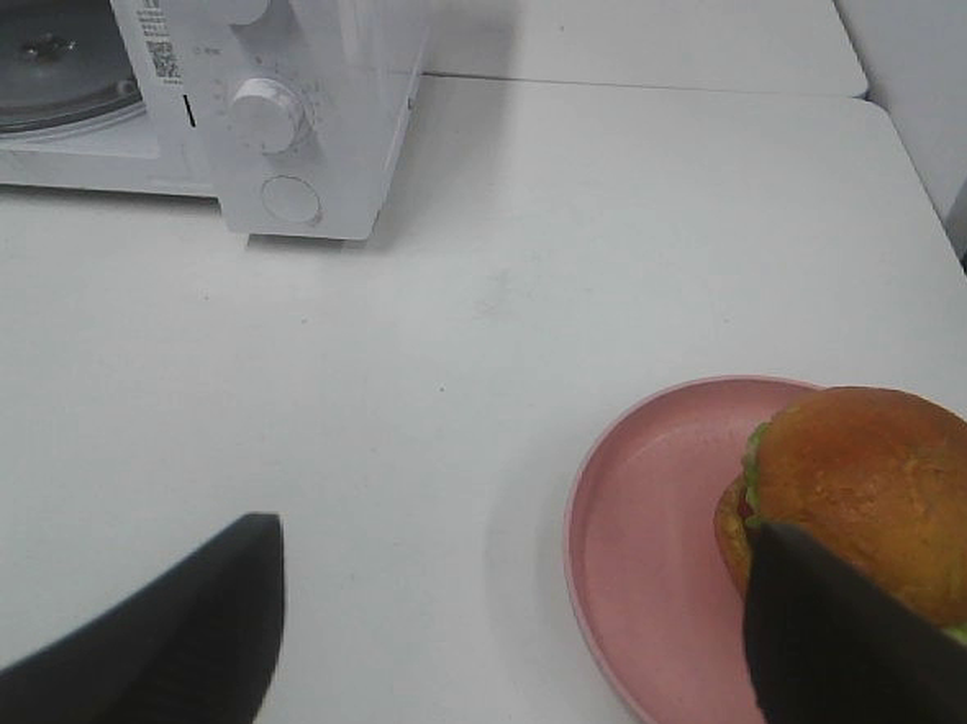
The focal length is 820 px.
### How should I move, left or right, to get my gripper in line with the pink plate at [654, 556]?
To bring the tool in line with the pink plate at [654, 556], nudge it right.

